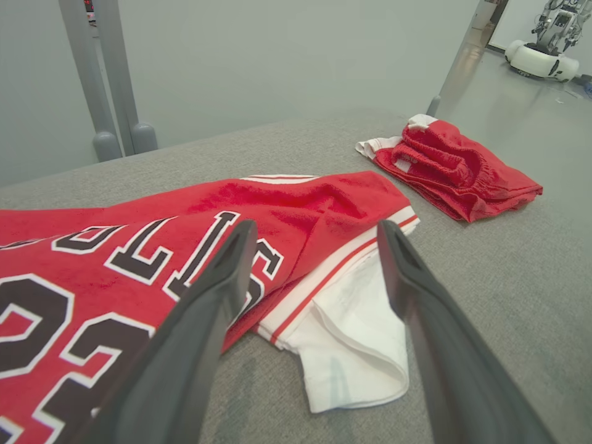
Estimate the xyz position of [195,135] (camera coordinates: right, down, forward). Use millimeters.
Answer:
(-224, -195, 675)

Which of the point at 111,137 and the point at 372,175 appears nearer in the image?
the point at 372,175

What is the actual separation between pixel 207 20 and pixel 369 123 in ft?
1.182

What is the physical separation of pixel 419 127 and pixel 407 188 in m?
0.075

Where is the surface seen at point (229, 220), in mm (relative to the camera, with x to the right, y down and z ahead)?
(-40, -1, 183)

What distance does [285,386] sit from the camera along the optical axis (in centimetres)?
16.4

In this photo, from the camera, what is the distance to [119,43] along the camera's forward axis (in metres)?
0.486

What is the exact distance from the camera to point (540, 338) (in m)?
0.221

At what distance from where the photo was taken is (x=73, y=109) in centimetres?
49.6

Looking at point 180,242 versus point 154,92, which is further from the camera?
point 154,92

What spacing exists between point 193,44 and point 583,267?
672 mm

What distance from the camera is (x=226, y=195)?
224 millimetres

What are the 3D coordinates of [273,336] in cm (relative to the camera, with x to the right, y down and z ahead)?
(-1.3, 6.5, 17.4)

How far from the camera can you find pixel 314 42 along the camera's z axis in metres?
0.689

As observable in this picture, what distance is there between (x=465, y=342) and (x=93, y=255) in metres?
0.169

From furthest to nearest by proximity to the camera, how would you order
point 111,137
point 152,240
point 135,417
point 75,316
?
point 111,137, point 152,240, point 75,316, point 135,417

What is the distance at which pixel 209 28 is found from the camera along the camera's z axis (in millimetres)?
551

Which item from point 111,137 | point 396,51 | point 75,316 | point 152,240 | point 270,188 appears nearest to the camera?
point 75,316

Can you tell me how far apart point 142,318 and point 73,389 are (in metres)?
0.036

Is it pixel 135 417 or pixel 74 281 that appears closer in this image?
pixel 135 417

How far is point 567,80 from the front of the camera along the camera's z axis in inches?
116.87

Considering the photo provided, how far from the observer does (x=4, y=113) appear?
1.435 feet

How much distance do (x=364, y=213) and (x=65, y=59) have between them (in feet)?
1.705
